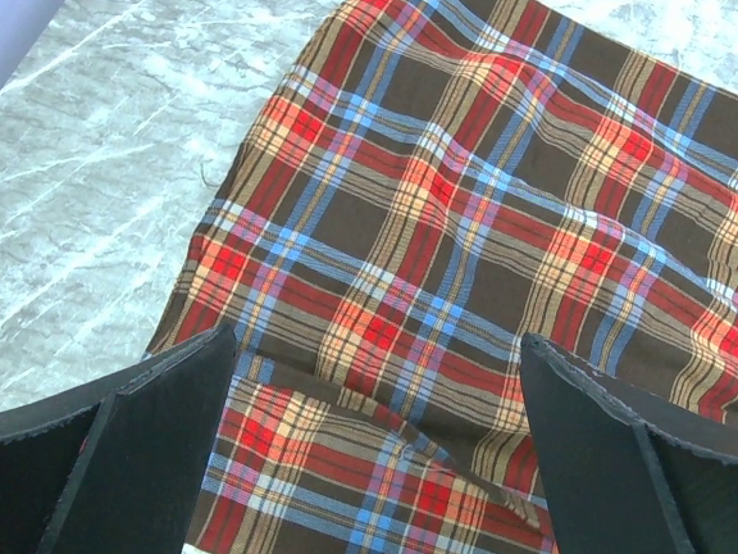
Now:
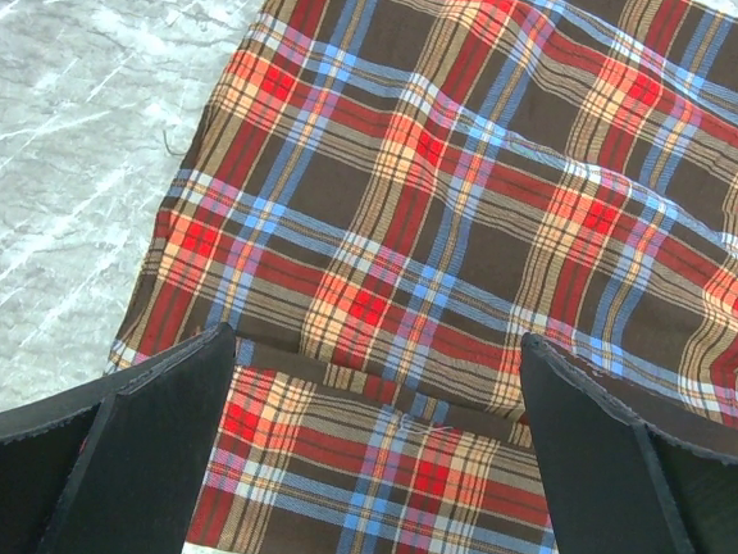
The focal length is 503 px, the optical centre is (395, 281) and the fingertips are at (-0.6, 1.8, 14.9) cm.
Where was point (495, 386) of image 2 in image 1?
[497, 411]
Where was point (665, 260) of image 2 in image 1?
[655, 301]
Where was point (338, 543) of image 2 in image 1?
out of view
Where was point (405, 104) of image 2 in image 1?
[421, 149]
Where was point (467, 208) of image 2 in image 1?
[474, 245]
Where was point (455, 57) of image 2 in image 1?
[467, 110]
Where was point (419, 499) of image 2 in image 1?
[422, 518]
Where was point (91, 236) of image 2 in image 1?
[128, 256]
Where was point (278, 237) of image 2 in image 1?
[301, 265]
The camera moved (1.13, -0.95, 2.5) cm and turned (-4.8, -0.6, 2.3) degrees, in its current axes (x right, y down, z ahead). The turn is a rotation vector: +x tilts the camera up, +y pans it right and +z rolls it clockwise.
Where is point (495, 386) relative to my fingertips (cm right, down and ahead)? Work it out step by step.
Same point in image 1: (497, 411)
Lens distortion: small
Without the rotation = (497, 411) rotated by (4.8, 0.6, -2.3) degrees = (505, 363)
Shift in y = 363 − 386 = -23 px
Pixels from centre = 363 − 281 = 82 px
Depth = (focal length × move down − pixels from centre × move ahead) ÷ shift = (503 × (-0.95) − 82 × 2.5) ÷ (-23) = (-477.85 − 205) ÷ (-23) = -682.85 ÷ (-23) = 29.7 cm
Right of the camera = (x − centre x) × depth ÷ focal length = (495 − 395) × 29.7 ÷ 503 = 5.9 cm
Down from the camera = (y − centre y) × depth ÷ focal length = (386 − 281) × 29.7 ÷ 503 = 6.2 cm
Offset = (right, down, depth) − fingertips = (5.9, 6.2, 29.7) − (-0.6, 1.8, 14.9) = (6.5, 4.4, 14.8) cm
Between the fingers? no
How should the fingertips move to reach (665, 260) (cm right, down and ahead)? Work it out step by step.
Same point in image 1: (655, 301)
Lens distortion: small
Without the rotation = (655, 301) rotated by (4.8, 0.6, -2.3) degrees = (662, 248)
Shift in y = 248 − 260 = -12 px
Pixels from centre = 248 − 281 = -33 px
Depth = (focal length × move down − pixels from centre × move ahead) ÷ shift = (503 × (-0.95) − (-33) × 2.5) ÷ (-12) = (-477.85 − (-82.5)) ÷ (-12) = -395.35 ÷ (-12) = 32.9 cm
Right of the camera ≈ 17.8 cm
Down from the camera ≈ -1.4 cm
Offset = (right, down, depth) − fingertips = (17.8, -1.4, 32.9) − (-0.6, 1.8, 14.9) = (18.4, -3.2, 18.0) cm
Between the fingers? no
